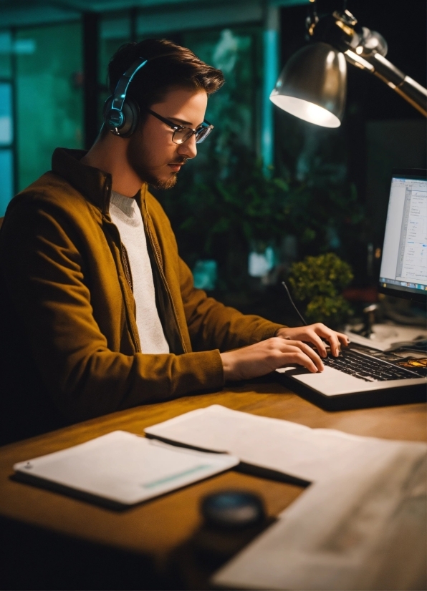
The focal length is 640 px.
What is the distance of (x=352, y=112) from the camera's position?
3.38 meters

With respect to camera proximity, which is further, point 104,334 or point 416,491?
point 104,334

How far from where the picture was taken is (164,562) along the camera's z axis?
2.07ft

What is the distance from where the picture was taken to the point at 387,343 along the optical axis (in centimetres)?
176

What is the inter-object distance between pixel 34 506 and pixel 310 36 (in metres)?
1.32

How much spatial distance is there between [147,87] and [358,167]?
1977 millimetres

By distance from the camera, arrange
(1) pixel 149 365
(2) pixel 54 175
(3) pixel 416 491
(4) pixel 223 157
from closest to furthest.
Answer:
(3) pixel 416 491 → (1) pixel 149 365 → (2) pixel 54 175 → (4) pixel 223 157

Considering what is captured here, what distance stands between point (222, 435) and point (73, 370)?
0.37 m

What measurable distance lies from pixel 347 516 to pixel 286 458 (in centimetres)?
21

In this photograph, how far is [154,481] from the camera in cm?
78

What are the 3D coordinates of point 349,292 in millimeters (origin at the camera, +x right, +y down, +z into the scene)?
(484, -9, 2277)

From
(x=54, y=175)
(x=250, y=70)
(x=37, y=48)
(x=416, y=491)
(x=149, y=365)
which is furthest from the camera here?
(x=37, y=48)

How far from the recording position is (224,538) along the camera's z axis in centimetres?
67

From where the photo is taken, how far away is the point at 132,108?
151 cm

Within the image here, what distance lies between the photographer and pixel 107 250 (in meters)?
1.45

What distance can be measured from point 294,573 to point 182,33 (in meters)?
4.66

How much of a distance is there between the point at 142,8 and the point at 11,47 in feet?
4.08

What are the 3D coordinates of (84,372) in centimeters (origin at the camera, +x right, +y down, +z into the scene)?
(-24, 14, 118)

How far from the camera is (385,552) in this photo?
1.90 ft

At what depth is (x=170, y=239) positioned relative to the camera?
1.81m

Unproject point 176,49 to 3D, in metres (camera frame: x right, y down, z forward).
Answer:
(-0.09, -0.61, 1.57)

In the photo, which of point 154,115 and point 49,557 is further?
point 154,115

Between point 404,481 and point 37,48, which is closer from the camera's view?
point 404,481
